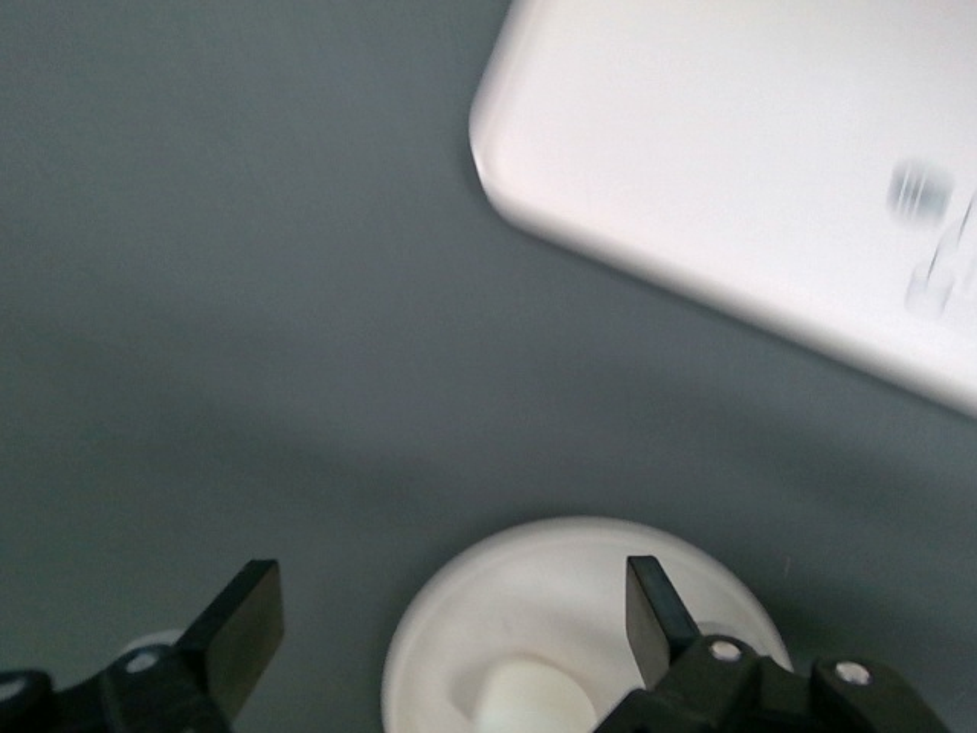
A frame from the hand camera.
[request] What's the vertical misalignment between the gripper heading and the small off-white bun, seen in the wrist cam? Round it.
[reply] down 12 cm
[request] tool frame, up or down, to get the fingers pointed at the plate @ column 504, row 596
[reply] down
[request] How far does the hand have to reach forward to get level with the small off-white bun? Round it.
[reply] 13 cm
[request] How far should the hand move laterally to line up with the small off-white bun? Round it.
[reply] right 3 cm
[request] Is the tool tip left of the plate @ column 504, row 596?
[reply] yes
